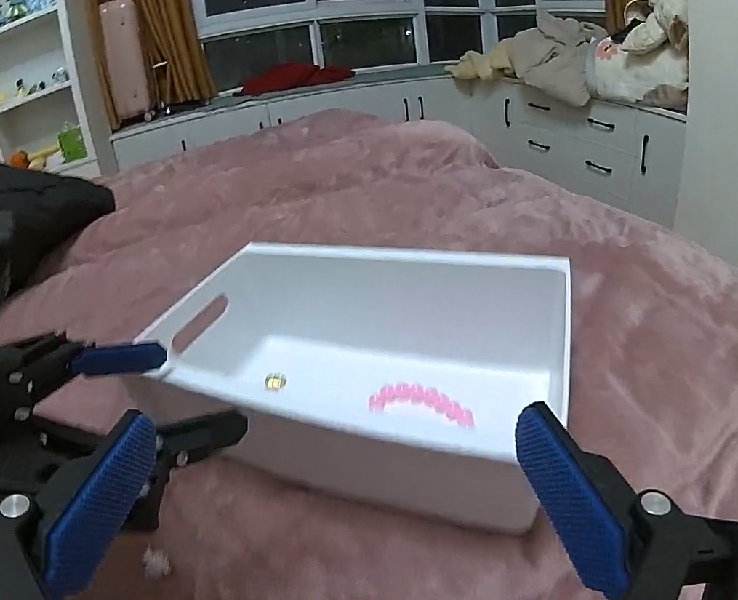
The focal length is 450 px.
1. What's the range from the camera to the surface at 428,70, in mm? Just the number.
2182
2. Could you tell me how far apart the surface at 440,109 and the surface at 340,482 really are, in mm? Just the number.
2148
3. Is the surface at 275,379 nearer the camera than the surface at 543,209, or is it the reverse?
surface at 275,379
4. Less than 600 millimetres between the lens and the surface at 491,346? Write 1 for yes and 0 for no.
1
